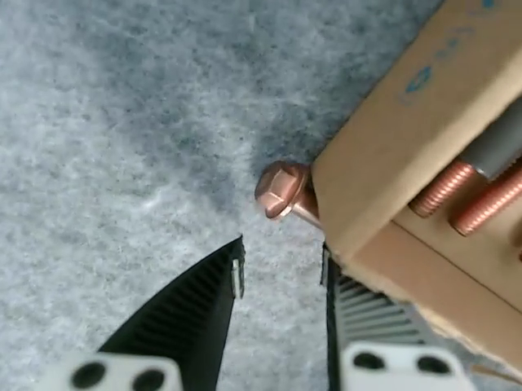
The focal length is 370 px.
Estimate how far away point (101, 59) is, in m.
0.109
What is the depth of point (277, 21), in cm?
10.4
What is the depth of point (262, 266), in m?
0.136
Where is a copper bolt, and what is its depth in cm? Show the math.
Location: (459, 171)
Opposite edges: (415, 212), (468, 164)
Size in pixels = sqrt((468 - 415)^2 + (212 - 164)^2) = 72 px
Real size ≈ 2.2 cm
Distance from the camera = focal length * real size / size in pixels = 370 * 2.2 / 72 = 11.3 cm
